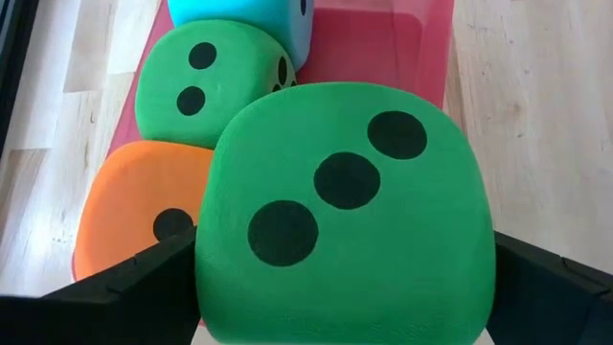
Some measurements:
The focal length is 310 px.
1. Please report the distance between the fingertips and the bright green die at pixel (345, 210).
3.6 centimetres.
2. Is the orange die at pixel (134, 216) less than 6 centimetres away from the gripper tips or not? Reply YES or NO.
NO.
